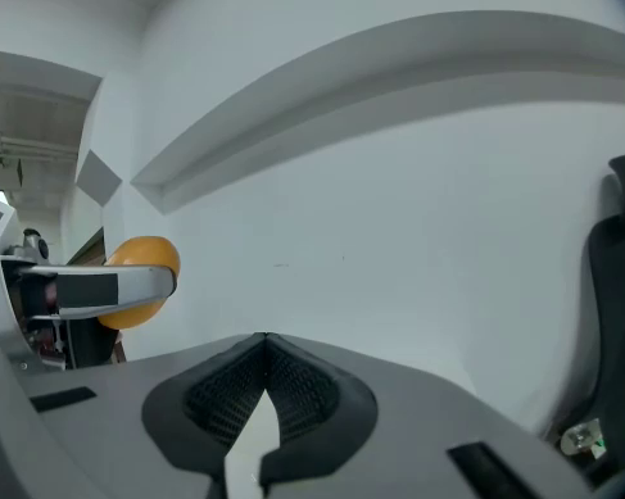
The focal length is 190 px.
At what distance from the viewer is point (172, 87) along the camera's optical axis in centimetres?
43.1

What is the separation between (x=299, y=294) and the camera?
0.525m

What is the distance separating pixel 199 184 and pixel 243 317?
514 millimetres

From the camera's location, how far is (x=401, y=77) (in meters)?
0.379

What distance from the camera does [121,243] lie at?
556mm

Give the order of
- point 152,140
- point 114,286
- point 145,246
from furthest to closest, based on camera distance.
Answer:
point 152,140, point 145,246, point 114,286

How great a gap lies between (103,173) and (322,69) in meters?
0.932

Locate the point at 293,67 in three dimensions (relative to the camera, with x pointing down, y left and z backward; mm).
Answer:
(-397, 24, -324)

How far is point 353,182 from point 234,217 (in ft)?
1.230

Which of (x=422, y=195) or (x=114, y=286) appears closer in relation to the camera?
(x=114, y=286)

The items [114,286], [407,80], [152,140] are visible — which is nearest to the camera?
[114,286]

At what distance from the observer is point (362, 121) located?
426 millimetres

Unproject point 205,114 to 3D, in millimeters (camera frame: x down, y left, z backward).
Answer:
(-359, 268, -392)

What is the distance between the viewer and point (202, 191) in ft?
2.024

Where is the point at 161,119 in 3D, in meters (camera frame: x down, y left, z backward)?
(-0.455, 0.508, -0.458)

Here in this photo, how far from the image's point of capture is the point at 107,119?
1.420 ft

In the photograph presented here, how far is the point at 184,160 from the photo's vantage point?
57.6 centimetres

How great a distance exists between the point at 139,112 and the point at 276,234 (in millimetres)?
850

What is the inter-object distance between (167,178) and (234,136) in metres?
0.404

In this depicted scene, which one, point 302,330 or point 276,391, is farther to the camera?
point 302,330

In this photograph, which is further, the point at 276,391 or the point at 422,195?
the point at 422,195

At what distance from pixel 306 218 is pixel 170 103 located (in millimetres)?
616

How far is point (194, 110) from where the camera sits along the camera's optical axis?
0.402m
